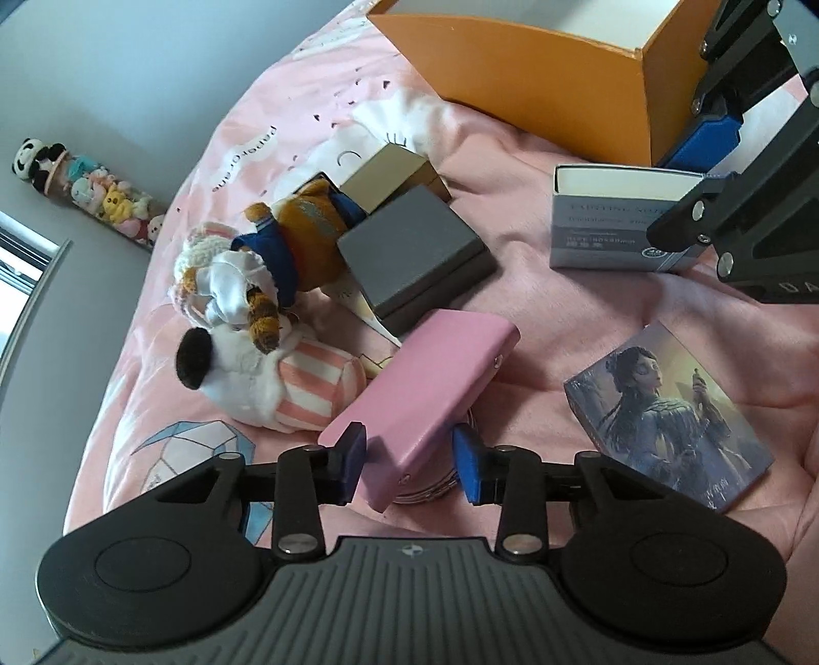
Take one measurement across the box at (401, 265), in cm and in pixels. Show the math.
Physical size ≈ 7.0 cm
Edges: (363, 293), (463, 221)
Apparent size = √((463 − 363)² + (293 − 221)²) = 123 px
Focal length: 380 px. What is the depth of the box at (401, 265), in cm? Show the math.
Distance = focal length × physical size ÷ apparent size = 380 × 7.0 ÷ 123 = 21.6 cm
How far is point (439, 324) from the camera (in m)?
0.19
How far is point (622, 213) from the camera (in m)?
0.12
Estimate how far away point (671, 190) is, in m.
0.11
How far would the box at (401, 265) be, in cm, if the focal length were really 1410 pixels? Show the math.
Distance = focal length × physical size ÷ apparent size = 1410 × 7.0 ÷ 123 = 80.2 cm
